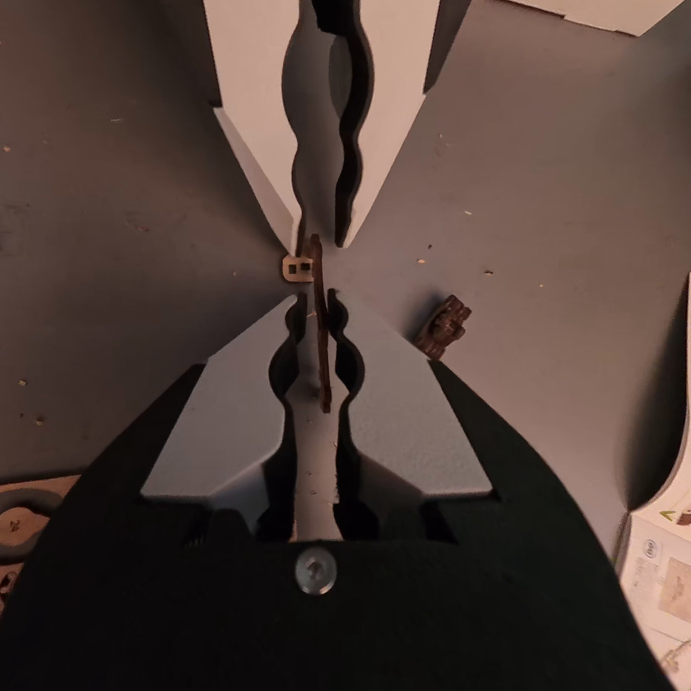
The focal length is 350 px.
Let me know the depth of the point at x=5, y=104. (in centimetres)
12.9

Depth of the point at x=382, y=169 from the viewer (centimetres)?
12.9

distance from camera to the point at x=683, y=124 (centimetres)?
23.4

